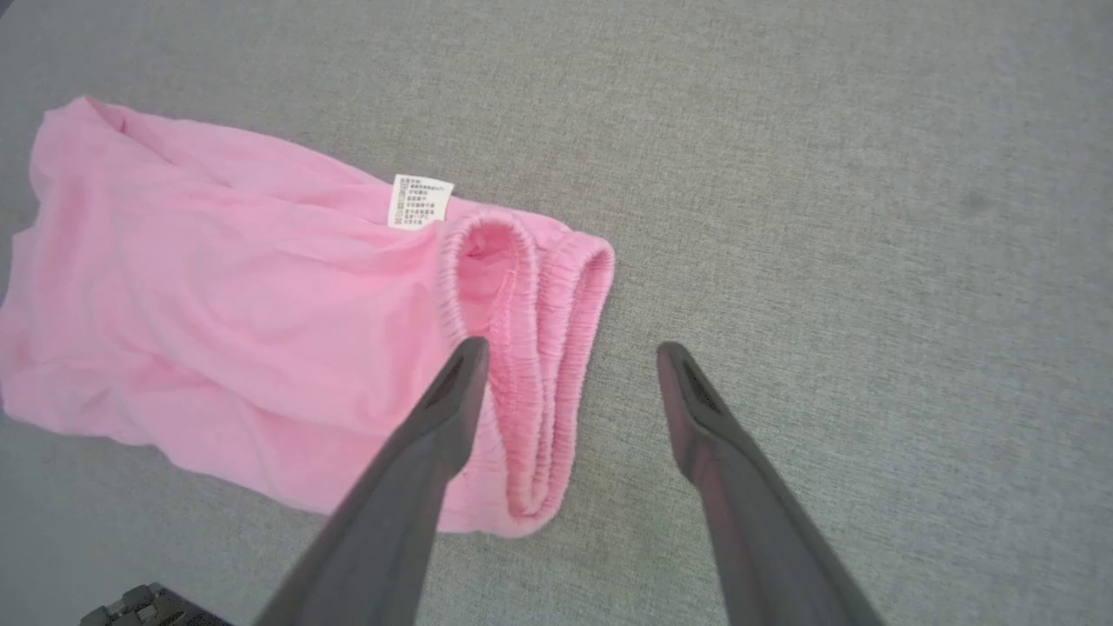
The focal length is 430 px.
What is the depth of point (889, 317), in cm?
15.4
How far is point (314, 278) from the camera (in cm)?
16.9
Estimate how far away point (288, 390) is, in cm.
16.0
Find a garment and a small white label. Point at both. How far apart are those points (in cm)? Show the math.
Garment: pixel (233, 322), depth: about 16.7 cm
Small white label: pixel (419, 196), depth: about 17.9 cm
Offset in the image plane: about 8.8 cm
Depth offset = 17.9 - 16.7 = 1.2 cm
Distance = sqrt(offset in the image plane^2 + depth offset^2) = sqrt(8.8^2 + 1.2^2) = 8.9 cm
